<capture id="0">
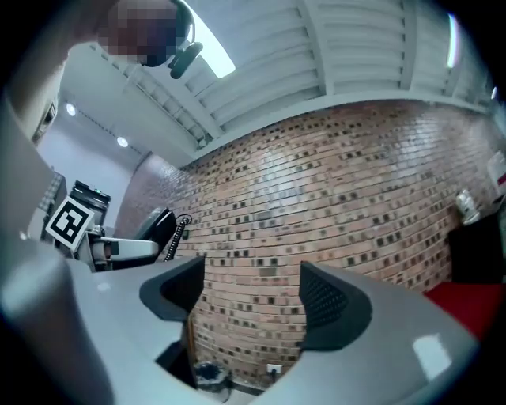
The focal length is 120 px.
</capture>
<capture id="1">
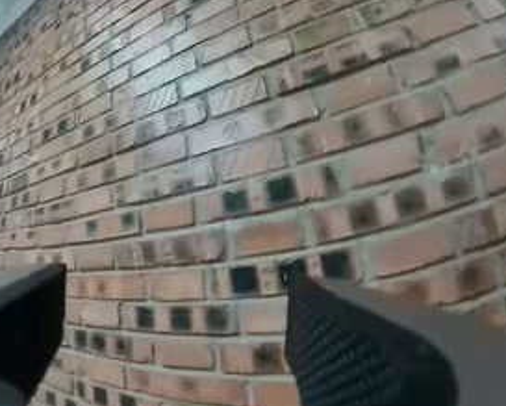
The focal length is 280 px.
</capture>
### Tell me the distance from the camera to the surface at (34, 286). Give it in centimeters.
6.1 cm

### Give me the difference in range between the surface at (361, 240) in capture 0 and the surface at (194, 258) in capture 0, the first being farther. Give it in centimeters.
41.5 cm

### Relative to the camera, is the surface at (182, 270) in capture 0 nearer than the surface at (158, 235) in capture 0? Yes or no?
yes

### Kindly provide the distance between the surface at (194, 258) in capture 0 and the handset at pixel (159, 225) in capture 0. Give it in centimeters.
20.1 cm

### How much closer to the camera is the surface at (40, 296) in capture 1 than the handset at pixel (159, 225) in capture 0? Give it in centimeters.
14.2 cm

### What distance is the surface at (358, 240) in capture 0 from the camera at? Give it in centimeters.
49.6 cm

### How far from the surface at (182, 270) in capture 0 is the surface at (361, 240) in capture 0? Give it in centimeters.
76.8 cm

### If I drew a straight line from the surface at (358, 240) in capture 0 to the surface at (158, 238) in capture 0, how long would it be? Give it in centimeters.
81.9 cm

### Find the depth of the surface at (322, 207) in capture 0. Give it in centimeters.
64.9 cm

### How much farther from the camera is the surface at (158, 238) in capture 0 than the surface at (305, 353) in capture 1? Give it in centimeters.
11.3 cm

